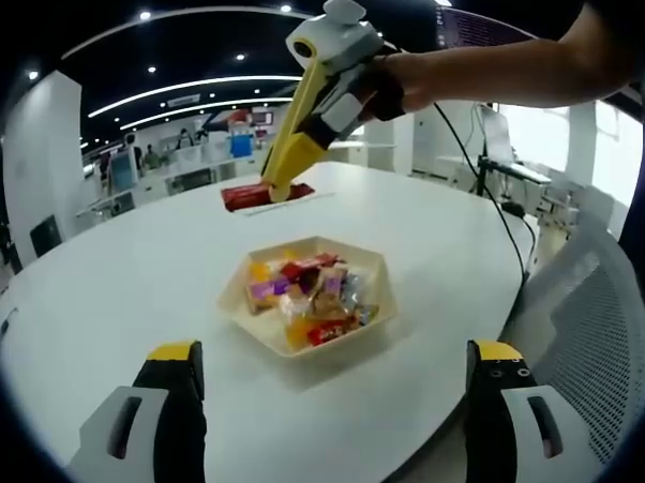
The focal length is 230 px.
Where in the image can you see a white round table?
(111,297)

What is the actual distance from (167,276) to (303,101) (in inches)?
13.90

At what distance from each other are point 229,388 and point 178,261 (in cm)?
29.9

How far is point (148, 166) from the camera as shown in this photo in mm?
4300

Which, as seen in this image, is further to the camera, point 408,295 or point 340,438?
point 408,295

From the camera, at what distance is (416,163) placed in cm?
475.8

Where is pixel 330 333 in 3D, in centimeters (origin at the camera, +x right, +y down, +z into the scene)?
(0.7, 8.8, 20.5)

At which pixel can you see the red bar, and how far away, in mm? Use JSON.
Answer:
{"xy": [251, 195], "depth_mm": 190}

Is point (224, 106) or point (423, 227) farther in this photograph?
point (224, 106)

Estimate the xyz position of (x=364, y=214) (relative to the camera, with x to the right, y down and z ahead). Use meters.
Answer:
(0.103, -0.065, 0.543)

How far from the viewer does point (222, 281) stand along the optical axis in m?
0.321

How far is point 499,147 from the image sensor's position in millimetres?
710

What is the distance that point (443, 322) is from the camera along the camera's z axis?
0.226 m

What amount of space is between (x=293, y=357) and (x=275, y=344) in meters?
0.043

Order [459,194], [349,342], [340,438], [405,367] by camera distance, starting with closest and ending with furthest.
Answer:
[340,438] → [405,367] → [349,342] → [459,194]

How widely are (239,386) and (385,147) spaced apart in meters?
4.161

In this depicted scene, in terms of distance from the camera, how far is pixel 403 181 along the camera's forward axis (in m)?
0.875

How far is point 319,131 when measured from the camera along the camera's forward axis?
0.169 metres

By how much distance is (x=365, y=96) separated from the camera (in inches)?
6.53
